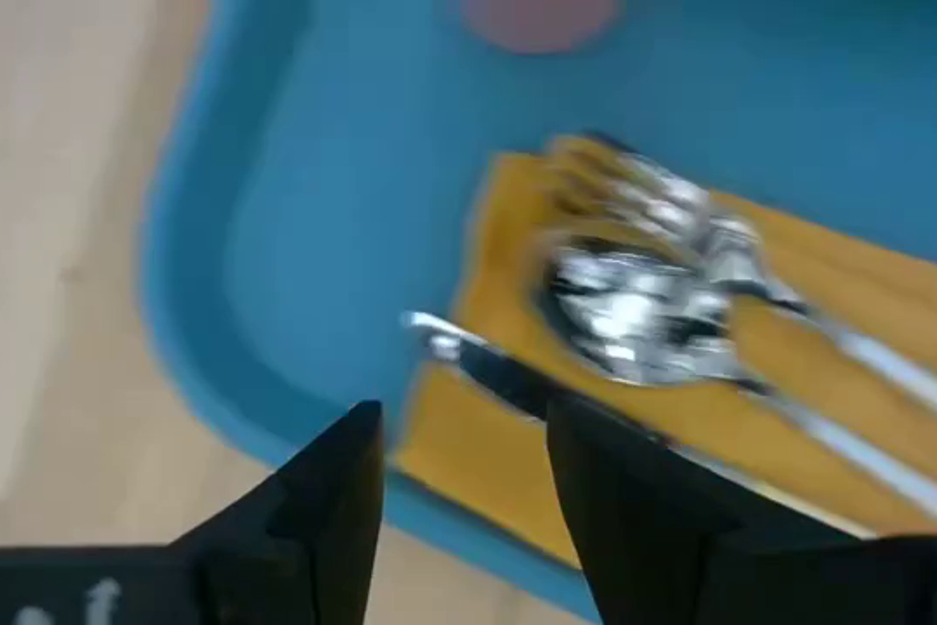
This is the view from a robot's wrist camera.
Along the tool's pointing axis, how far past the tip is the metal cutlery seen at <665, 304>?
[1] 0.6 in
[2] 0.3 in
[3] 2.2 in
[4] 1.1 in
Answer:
3
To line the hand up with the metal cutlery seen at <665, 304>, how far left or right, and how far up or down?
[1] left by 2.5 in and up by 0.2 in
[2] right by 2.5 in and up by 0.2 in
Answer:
2
